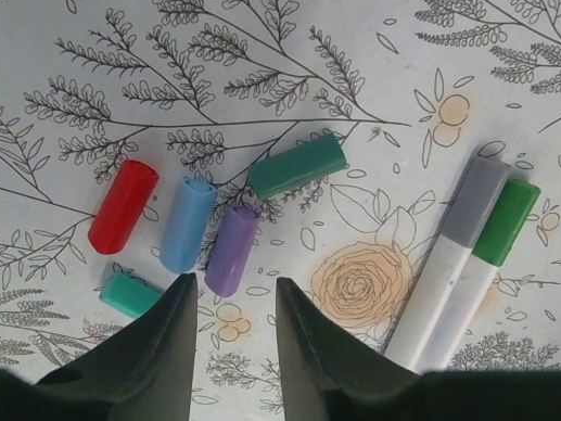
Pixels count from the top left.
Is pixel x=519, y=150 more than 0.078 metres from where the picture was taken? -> Yes.
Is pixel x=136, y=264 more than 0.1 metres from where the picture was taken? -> Yes.
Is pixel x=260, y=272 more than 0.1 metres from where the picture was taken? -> Yes.
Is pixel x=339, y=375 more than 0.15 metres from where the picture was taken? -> No.
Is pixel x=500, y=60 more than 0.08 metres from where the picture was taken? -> Yes.
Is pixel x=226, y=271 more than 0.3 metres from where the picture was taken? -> No.
